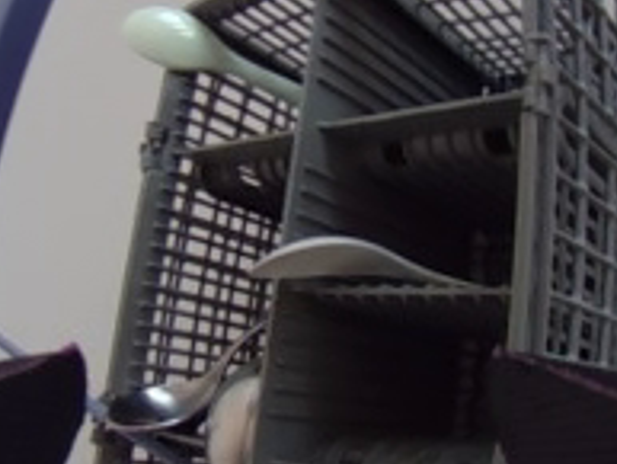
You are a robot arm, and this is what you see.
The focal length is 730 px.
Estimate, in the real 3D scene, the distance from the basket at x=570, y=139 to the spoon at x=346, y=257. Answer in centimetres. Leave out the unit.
6.7

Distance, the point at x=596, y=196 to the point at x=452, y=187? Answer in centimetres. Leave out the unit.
5.5

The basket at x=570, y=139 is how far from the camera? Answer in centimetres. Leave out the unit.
17.7

